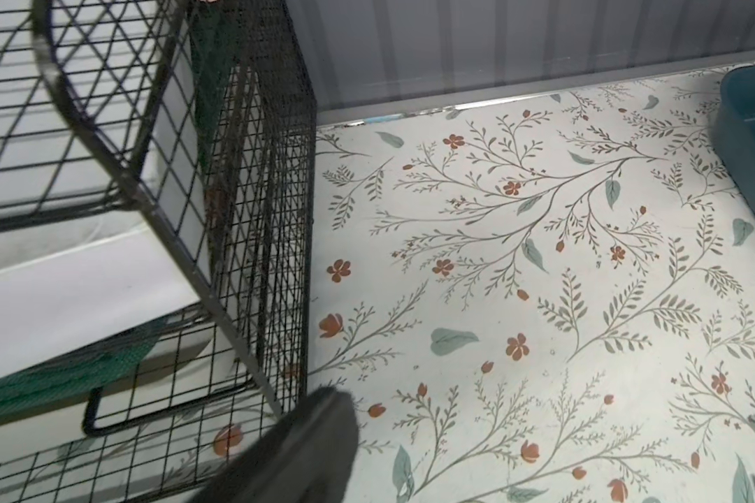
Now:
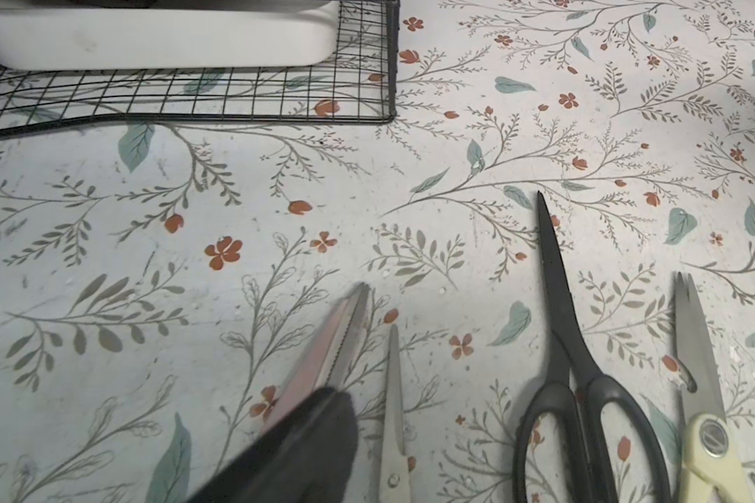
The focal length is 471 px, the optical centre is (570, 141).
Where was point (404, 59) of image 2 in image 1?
[325, 332]
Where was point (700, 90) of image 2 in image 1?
[674, 286]
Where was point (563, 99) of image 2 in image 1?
[511, 346]
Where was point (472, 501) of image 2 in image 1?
out of view
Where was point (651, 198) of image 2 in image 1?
[618, 489]
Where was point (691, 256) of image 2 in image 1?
out of view
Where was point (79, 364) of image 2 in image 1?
out of view
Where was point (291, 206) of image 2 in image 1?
out of view
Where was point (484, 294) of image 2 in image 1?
out of view
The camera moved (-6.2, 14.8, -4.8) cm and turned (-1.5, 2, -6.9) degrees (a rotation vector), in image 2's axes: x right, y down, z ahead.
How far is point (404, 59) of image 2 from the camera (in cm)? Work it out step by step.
In image 1: (325, 332)
Lens distortion: small, but non-square pixels can throw off triangulation
Depth by eye: about 35.9 cm
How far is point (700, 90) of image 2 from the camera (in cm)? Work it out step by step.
In image 1: (674, 286)
Lens distortion: small, but non-square pixels can throw off triangulation
Depth by eye: about 42.2 cm
